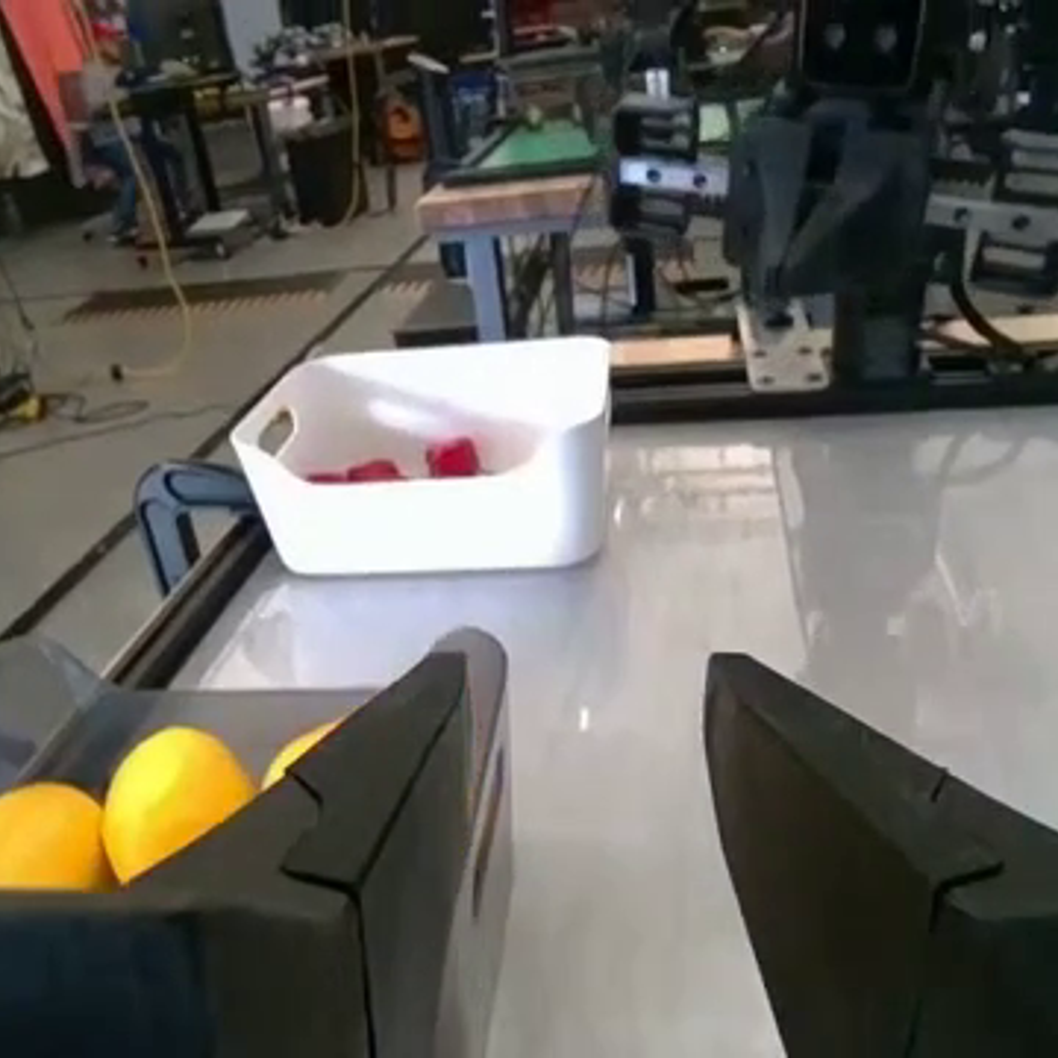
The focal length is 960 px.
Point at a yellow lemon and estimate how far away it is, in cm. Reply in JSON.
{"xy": [24, 841], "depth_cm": 29.4}
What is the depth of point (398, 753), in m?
0.077
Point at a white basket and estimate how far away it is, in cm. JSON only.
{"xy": [515, 395], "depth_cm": 57.1}
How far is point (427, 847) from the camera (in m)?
0.077
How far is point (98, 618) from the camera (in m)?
2.208
